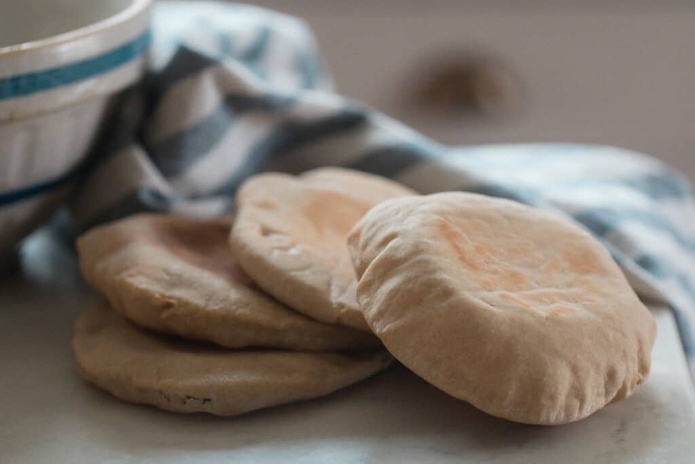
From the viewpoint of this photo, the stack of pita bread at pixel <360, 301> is 0.609 m away.
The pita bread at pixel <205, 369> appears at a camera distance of 0.624 m.
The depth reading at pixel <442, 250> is 0.607 m.
